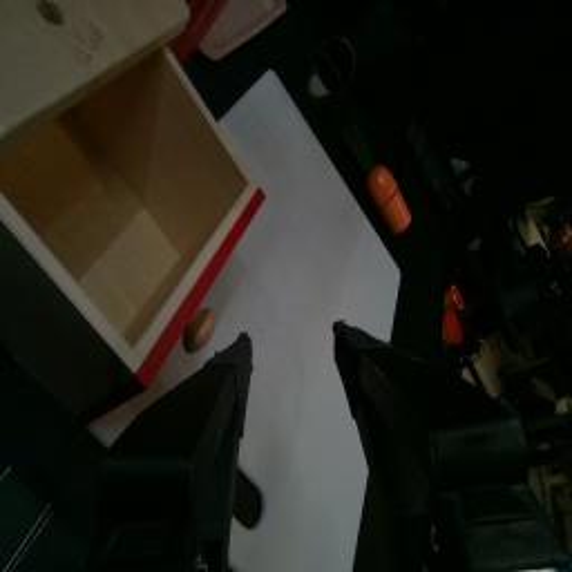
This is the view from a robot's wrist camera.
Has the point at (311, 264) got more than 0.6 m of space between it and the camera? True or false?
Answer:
false
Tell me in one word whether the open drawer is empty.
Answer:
Yes
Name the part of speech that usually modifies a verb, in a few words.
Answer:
An adverb
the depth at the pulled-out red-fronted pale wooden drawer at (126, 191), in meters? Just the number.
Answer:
0.242
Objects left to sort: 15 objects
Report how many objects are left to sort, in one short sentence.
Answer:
There are 15 objects left to sort.
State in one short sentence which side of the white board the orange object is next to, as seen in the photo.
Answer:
The orange object is next to the right side of the white board.
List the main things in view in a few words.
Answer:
Wooden drawer, white board, orange-handled object, black gripper fingers
